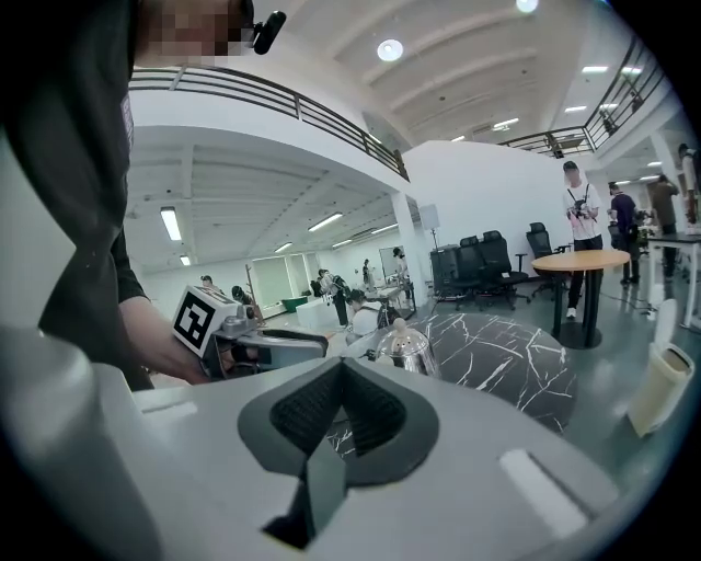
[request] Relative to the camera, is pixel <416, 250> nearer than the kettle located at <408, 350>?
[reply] No.
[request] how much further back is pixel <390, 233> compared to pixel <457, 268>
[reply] 2.83 m.
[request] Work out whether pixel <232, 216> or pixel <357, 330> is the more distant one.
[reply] Pixel <232, 216>.
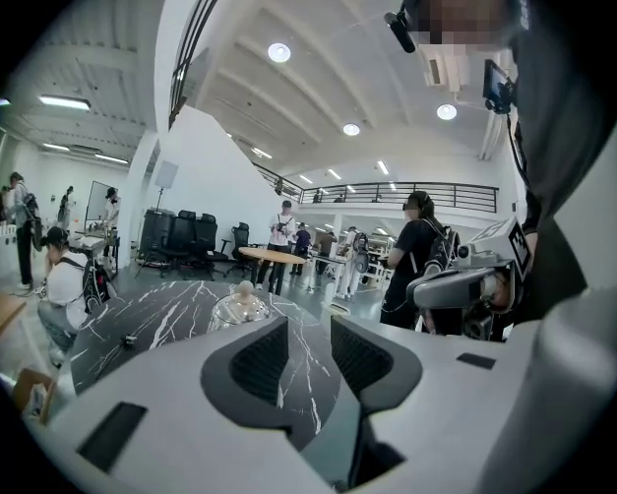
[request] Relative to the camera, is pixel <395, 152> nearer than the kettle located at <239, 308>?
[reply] No.
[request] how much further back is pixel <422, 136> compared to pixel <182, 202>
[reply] 0.89 m.
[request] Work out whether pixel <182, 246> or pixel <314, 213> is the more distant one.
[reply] Pixel <314, 213>.
